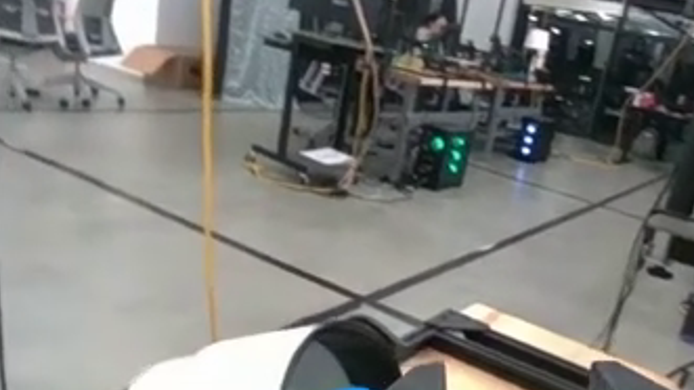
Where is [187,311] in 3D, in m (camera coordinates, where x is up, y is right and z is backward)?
(-0.448, -0.594, -2.682)

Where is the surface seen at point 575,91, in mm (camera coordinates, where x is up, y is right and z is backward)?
(955, 2088, -6074)

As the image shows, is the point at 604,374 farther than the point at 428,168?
No

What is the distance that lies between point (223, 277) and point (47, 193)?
1243mm

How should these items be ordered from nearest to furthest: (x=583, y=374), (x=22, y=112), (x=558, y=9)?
(x=583, y=374)
(x=22, y=112)
(x=558, y=9)

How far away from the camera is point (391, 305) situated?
2997 millimetres

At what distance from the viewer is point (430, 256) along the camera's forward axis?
3684 mm

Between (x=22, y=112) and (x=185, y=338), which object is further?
(x=22, y=112)

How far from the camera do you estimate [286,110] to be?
483.1cm

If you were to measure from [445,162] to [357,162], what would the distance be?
2.628 ft

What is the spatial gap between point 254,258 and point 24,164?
1.639m

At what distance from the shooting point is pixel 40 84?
18.372 ft

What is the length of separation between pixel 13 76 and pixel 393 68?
2.779 metres

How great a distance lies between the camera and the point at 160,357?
2.329 metres

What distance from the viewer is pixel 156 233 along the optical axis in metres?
3.413

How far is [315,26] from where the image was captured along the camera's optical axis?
4.610 metres

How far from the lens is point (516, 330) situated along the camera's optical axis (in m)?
0.861

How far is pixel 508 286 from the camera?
3.431 metres

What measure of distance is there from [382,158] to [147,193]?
1.805 metres

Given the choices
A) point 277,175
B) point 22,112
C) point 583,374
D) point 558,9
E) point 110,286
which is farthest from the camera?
point 558,9

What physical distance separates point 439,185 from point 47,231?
284.4 centimetres

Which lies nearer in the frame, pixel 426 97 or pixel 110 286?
pixel 110 286

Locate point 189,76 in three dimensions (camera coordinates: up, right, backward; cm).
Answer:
(105.5, -138.3, -660.1)
